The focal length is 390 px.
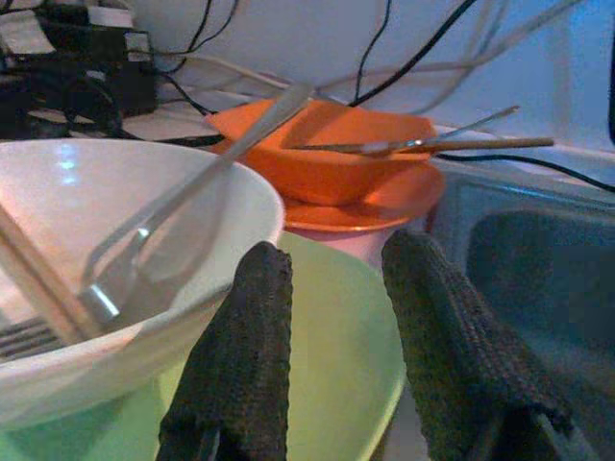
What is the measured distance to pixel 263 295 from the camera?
77 millimetres

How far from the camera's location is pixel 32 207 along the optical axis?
172 mm

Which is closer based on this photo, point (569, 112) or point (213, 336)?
point (213, 336)

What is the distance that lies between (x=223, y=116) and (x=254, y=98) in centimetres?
20.8

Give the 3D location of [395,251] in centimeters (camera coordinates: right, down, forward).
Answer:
(2.0, 0.5, 9.2)

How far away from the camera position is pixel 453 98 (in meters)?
0.431

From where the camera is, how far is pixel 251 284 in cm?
7.9

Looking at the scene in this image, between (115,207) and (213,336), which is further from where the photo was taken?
(115,207)

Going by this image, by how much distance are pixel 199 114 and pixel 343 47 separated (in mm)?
220

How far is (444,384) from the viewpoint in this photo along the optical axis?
6.2 centimetres

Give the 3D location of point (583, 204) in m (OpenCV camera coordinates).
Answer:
(0.267, -0.026, 0.374)

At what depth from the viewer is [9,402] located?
0.261 ft

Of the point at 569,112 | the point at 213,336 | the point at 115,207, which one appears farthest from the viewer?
the point at 569,112

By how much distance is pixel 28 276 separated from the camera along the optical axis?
0.150 meters

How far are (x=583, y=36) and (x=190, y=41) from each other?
0.459 m

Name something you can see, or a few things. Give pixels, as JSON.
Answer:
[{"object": "green plate", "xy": [332, 355]}, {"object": "orange bowl", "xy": [328, 150]}]

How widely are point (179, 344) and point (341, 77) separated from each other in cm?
42.9

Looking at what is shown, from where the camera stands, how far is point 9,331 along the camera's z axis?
0.510ft
